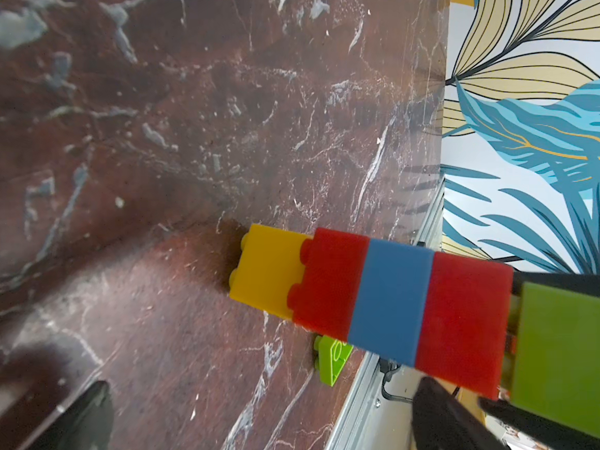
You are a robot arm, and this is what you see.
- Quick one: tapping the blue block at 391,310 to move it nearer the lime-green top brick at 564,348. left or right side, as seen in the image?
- left
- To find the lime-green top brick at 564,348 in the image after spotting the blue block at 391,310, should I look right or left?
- right
